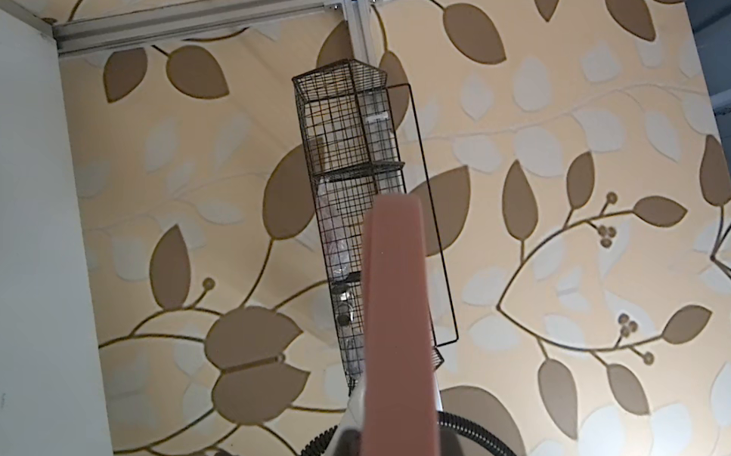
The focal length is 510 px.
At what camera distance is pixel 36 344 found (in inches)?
22.36

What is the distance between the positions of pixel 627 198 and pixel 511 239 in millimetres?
187

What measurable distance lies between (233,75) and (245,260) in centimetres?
25.6

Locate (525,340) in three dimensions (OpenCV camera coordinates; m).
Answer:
(0.234, 0.148, 0.739)

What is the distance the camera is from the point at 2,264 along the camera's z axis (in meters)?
0.53

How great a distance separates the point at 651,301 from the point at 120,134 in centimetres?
80.8

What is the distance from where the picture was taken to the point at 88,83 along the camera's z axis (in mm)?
747

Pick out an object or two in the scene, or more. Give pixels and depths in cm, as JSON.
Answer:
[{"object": "pink case", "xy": [398, 384], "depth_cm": 7.6}]

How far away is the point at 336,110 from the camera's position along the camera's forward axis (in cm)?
71.2

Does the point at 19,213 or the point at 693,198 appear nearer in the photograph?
the point at 19,213

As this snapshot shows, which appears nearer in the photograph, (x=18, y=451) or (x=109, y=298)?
(x=18, y=451)

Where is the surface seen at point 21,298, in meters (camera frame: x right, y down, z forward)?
(-0.349, 0.063, 0.554)

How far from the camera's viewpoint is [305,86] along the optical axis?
2.329ft

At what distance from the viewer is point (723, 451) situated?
28.76 inches

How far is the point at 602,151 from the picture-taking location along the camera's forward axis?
738 millimetres

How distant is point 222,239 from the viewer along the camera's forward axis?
2.461 ft

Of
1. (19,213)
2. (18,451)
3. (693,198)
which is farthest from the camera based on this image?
(693,198)

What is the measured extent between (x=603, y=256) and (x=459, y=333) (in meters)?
0.24
